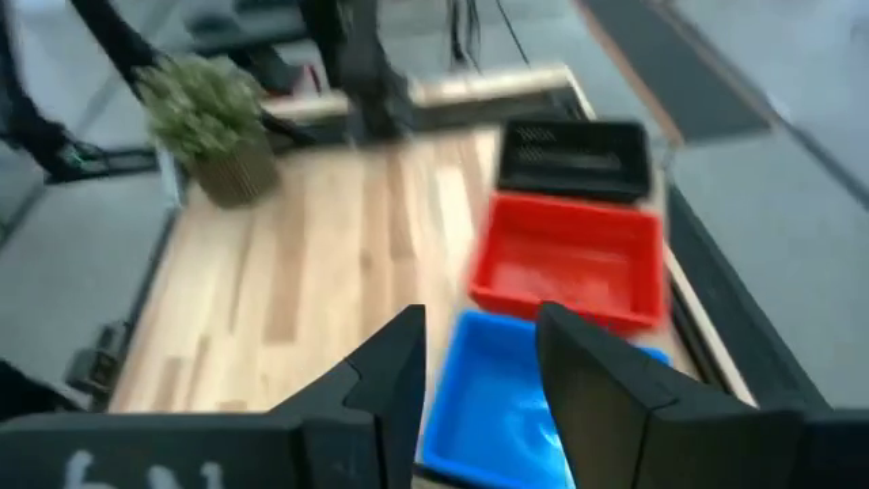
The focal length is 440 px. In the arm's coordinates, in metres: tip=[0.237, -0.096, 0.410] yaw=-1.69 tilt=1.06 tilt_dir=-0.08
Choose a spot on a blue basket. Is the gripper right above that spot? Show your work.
Blue basket: pixel (503, 394)
Spot straight below the gripper: below the image
Error right in the image ≈ 0.028 m
Error up in the image ≈ 0.082 m
Image right, in the arm's axes = (cos(yaw), sin(yaw)) = (cos(-1.69), sin(-1.69)) = (-0.119, -0.993)
Image up, in the arm's axes = (-sin(yaw), cos(yaw)) = (0.993, -0.119)
Move = error right × image right + error up × image up = 0.028 × (-0.119, -0.993) + 0.082 × (0.993, -0.119) = (0.078, -0.038) m
Goal = tip + move = (0.237, -0.096) + (0.078, -0.038) = (0.315, -0.134) m
Distance to move = √(0.078² + (-0.038)²) = 0.087 m
Lined up (within 0.02 m)? 0.087 ≥ 0.02, so no
